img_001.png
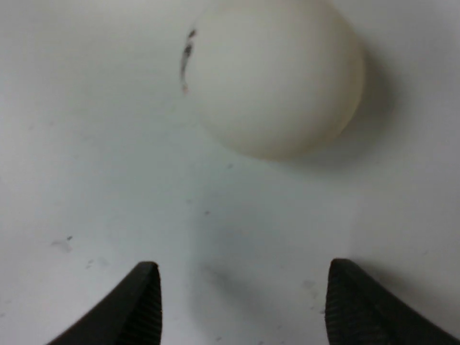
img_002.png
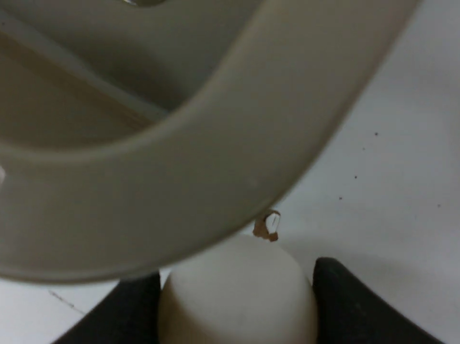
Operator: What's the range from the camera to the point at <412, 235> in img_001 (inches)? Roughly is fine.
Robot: Its depth is about 5 inches.
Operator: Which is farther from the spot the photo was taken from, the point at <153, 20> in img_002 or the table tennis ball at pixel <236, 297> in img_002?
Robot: The point at <153, 20> in img_002, by depth.
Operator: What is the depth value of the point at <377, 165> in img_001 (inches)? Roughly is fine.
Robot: Maybe 5 inches.
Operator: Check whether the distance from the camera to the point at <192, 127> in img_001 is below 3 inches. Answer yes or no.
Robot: No.
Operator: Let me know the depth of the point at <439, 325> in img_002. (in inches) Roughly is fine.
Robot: Somewhere near 5 inches.
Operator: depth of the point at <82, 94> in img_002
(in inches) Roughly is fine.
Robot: 6 inches.
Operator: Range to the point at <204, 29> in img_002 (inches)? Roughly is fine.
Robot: The camera is 6 inches from the point at <204, 29> in img_002.
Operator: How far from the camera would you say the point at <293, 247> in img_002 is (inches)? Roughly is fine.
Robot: Roughly 5 inches.
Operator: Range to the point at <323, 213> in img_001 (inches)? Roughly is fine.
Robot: I'd estimate 5 inches.
